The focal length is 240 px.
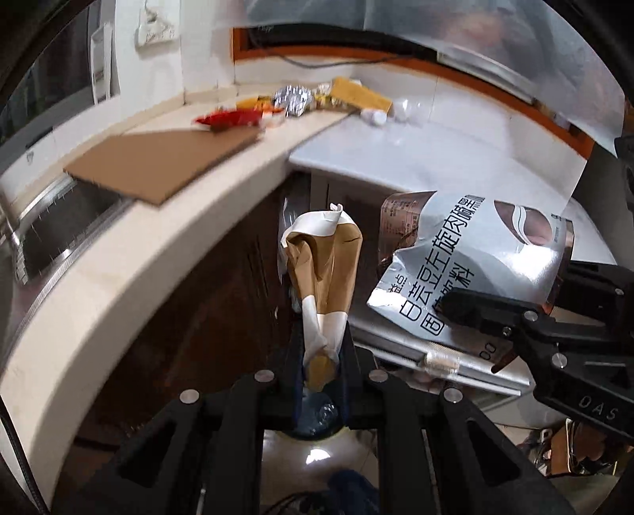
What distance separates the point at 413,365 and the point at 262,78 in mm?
803

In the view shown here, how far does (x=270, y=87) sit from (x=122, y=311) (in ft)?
2.170

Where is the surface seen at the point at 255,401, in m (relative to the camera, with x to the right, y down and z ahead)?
(-0.018, 0.040, 0.064)

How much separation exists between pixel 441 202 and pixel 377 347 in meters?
0.410

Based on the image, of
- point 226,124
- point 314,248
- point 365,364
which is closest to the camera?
point 365,364

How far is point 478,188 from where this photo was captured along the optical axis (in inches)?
9.07

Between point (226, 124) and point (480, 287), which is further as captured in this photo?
point (226, 124)

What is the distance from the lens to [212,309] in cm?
25.9

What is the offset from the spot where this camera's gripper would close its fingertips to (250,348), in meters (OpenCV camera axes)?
(-0.117, 0.108, 0.280)

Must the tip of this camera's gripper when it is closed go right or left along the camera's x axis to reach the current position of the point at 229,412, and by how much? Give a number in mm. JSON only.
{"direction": "left", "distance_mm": 25}

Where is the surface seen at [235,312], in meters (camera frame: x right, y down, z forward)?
(-0.109, 0.061, 0.317)

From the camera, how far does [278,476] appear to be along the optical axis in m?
0.556

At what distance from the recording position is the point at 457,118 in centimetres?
40.2

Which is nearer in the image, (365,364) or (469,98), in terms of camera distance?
(365,364)

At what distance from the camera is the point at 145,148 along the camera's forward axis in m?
0.262

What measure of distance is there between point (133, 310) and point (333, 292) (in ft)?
0.428

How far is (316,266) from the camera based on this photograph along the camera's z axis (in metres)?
0.112

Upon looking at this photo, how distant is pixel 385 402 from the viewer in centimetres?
6.4

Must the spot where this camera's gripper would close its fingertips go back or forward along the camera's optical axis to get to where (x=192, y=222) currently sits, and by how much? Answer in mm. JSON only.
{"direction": "forward", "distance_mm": 30}

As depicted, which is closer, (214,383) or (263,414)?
(263,414)

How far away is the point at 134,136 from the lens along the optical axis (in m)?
0.326

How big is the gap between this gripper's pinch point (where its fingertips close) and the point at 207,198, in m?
0.134

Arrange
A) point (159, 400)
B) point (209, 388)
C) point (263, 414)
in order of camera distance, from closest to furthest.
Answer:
point (263, 414), point (159, 400), point (209, 388)

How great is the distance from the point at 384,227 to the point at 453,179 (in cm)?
17.0

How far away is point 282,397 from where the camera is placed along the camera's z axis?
0.232ft

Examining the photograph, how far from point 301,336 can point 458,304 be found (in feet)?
0.246

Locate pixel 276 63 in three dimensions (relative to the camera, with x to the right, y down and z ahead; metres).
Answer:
(-0.101, -0.536, 0.465)
